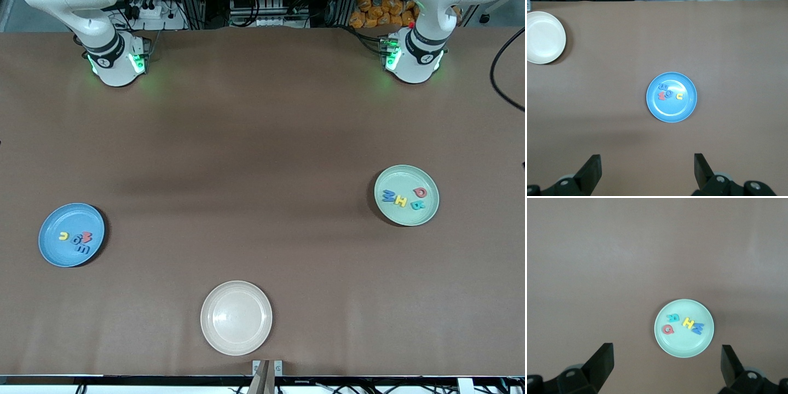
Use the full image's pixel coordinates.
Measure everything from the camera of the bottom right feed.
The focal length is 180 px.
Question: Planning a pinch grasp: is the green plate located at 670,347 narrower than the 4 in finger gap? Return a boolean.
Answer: False

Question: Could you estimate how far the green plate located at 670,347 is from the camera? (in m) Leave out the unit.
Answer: 0.62

